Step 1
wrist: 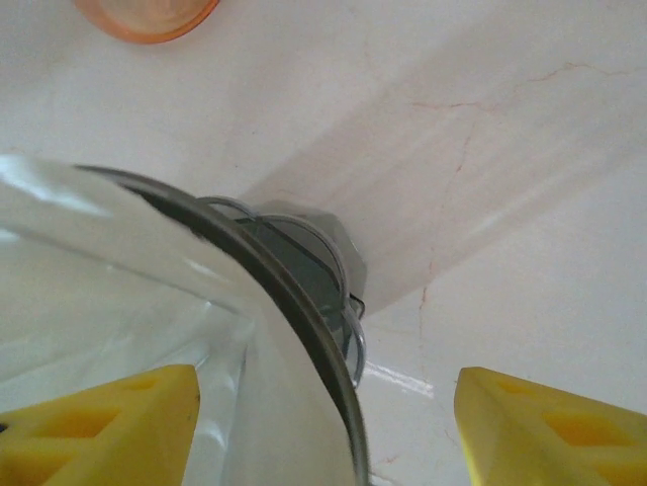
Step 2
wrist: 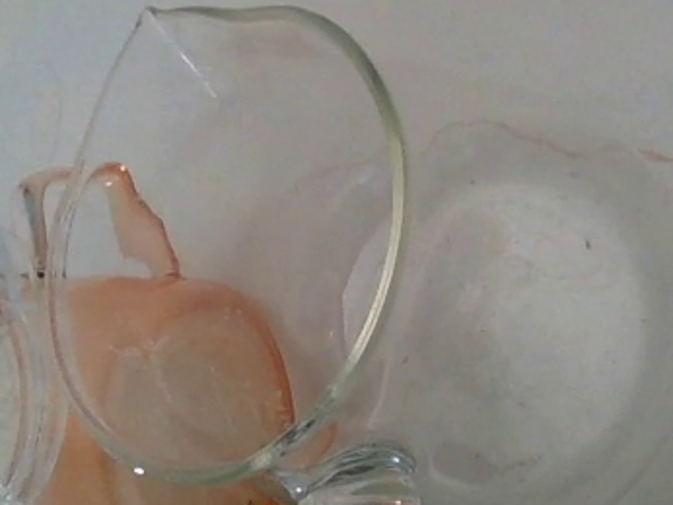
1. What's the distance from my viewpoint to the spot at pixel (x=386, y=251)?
22.8 cm
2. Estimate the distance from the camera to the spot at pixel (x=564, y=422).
18.7 cm
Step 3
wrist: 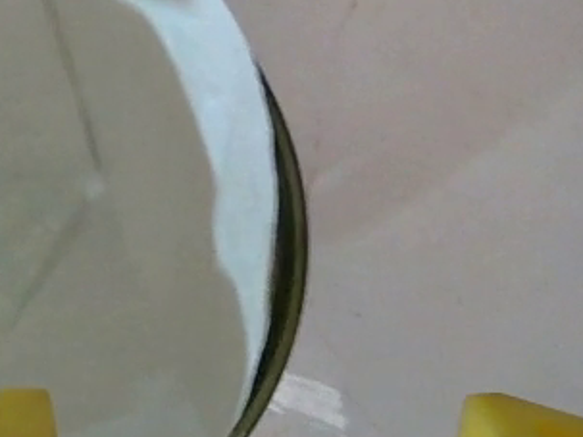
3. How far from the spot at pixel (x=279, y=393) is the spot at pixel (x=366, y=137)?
11.1 cm
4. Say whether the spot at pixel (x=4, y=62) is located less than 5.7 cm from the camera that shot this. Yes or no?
no
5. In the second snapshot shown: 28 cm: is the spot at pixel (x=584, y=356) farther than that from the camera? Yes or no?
no
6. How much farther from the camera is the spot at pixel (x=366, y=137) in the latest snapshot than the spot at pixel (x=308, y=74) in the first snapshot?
7.4 cm
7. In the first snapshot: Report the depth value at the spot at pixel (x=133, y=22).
23.4 cm
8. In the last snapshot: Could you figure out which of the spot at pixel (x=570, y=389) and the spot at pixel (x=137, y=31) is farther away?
the spot at pixel (x=570, y=389)
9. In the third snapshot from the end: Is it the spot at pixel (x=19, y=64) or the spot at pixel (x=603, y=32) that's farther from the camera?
the spot at pixel (x=19, y=64)
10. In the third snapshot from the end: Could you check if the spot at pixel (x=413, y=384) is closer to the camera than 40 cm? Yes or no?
yes
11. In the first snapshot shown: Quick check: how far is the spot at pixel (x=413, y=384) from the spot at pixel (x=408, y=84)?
17.5 cm
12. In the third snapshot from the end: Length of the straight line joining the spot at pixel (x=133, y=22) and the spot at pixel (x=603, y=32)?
26.1 cm
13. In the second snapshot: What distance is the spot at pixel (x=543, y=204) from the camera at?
20.3 cm
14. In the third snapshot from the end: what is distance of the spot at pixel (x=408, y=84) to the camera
22.1 cm
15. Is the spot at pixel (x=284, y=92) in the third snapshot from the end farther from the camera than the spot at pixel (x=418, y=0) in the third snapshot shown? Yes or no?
no
